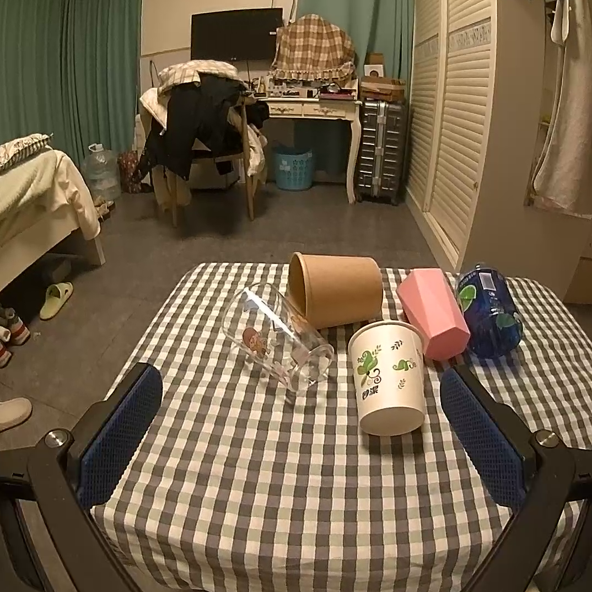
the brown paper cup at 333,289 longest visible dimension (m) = 0.110
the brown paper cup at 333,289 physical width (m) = 0.074
